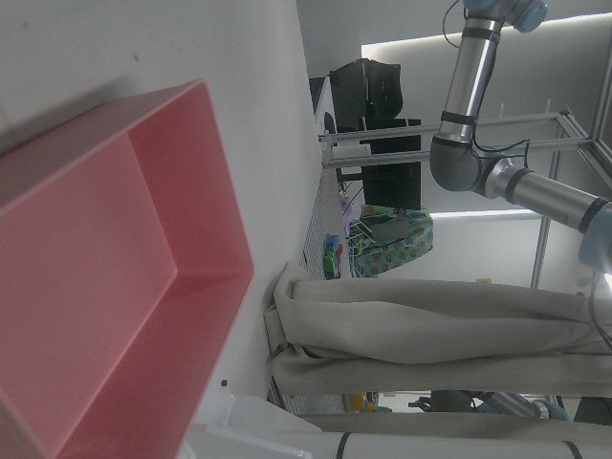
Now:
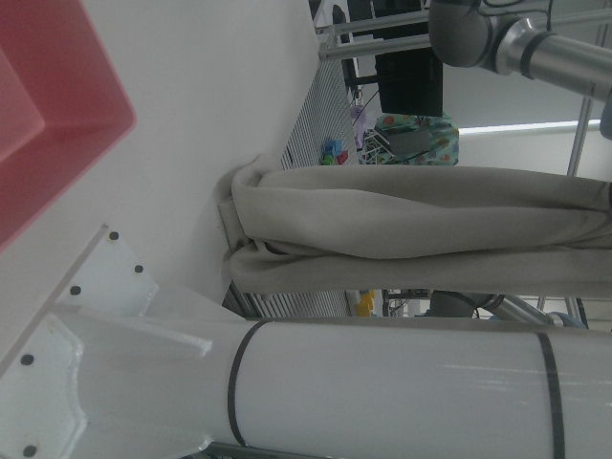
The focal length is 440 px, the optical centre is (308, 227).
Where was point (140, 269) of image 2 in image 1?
[224, 383]
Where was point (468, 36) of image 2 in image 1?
[462, 171]
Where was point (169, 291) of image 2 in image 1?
[246, 401]
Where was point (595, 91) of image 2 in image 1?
[568, 220]
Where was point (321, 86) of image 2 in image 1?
[323, 190]
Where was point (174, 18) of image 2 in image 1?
[242, 165]
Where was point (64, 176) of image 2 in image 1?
[224, 327]
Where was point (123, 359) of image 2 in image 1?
out of view
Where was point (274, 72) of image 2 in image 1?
[296, 188]
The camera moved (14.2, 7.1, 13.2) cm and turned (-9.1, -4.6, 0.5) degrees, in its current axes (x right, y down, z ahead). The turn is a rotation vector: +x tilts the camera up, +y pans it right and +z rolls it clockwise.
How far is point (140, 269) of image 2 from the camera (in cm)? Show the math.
Same point in image 1: (224, 383)
Lens distortion: small
Corrected for the turn = (224, 383) rotated by (9.1, 4.6, -0.5) degrees = (264, 307)
Parallax in x = 264 − 140 = 124 px
Pixels from centre = 264 − 308 = -44 px
Depth = (focal length × move right − pixels from centre × move ahead) ÷ parallax = (440 × 14.2 − (-44) × 13.2) ÷ 124 = (6248 − (-580.8)) ÷ 124 = 6828.8 ÷ 124 = 55.1 cm
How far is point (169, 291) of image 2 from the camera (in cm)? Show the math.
Same point in image 1: (246, 401)
Lens distortion: small
Corrected for the turn = (246, 401) rotated by (9.1, 4.6, -0.5) degrees = (285, 324)
Parallax in x = 285 − 169 = 116 px
Pixels from centre = 285 − 308 = -23 px
Depth = (focal length × move right − pixels from centre × move ahead) ÷ parallax = (440 × 14.2 − (-23) × 13.2) ÷ 116 = (6248 − (-303.6)) ÷ 116 = 6551.6 ÷ 116 = 56.5 cm
